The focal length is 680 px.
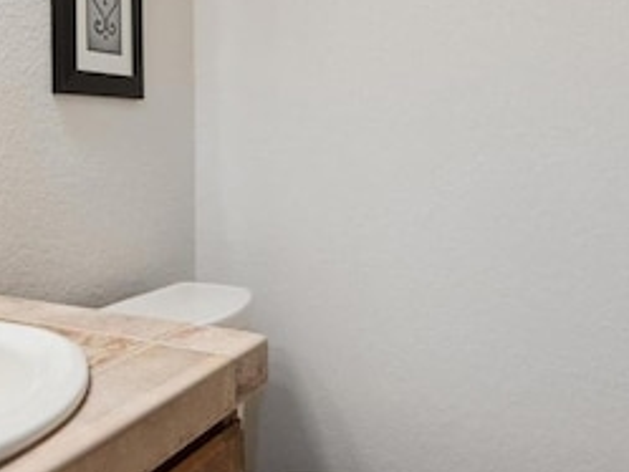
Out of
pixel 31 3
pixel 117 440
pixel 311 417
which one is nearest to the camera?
pixel 117 440

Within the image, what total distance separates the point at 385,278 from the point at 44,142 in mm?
859

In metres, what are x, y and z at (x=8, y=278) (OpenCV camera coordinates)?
(-0.55, 0.08, 1.16)

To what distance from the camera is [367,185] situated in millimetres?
1686

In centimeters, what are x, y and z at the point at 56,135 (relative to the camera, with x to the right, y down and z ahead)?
(-51, -20, 126)

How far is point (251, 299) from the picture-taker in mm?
1706

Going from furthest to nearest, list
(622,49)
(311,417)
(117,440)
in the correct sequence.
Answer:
1. (311,417)
2. (622,49)
3. (117,440)

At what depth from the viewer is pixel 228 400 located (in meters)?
0.80

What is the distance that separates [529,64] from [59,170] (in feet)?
3.30

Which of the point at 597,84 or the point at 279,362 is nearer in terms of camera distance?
the point at 597,84

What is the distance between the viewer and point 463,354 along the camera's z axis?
1670 millimetres

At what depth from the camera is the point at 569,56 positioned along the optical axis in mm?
1526

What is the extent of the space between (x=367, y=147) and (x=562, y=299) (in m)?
0.50

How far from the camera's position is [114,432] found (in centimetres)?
59

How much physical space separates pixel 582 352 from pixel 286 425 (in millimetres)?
682

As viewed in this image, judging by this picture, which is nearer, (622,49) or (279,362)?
(622,49)

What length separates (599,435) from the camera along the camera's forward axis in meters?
1.61

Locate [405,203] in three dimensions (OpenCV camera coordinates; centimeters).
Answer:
(19, -8, 166)

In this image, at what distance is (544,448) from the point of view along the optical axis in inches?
64.9

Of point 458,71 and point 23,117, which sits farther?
point 458,71

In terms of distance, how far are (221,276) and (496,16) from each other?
91cm

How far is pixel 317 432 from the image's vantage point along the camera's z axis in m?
1.79

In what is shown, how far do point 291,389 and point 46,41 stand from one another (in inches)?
41.6
